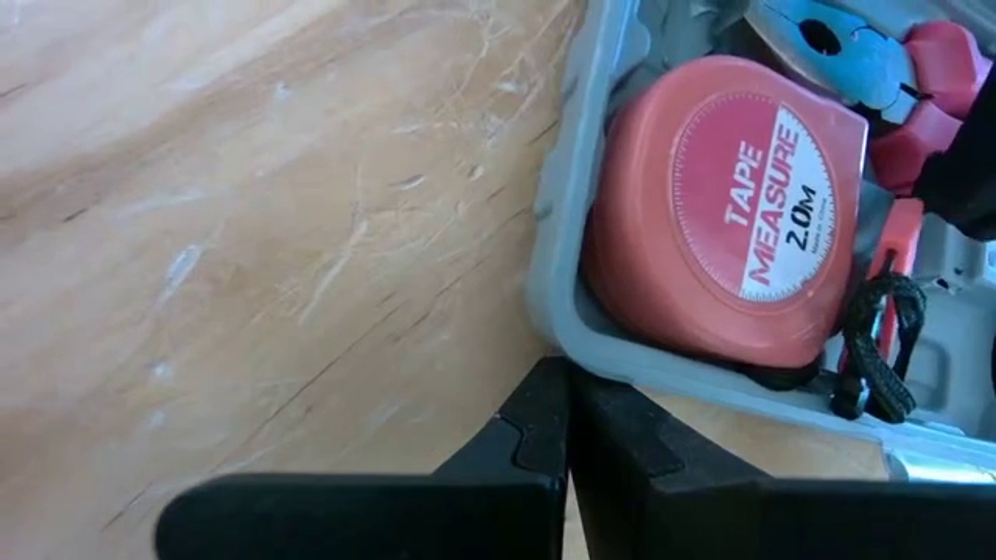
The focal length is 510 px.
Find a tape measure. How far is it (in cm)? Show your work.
Position in the image: (721, 235)
Opposite edges: (694, 353), (762, 65)
Size in the image = sqrt((762 - 694)^2 + (353 - 65)^2) = 296 px
Real size: about 5.9 cm
Distance from the camera = focal length * real size / size in the image = 510 * 5.9 / 296 = 10.2 cm
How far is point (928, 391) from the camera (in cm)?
14.2
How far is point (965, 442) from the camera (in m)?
0.137
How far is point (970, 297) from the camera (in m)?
0.144
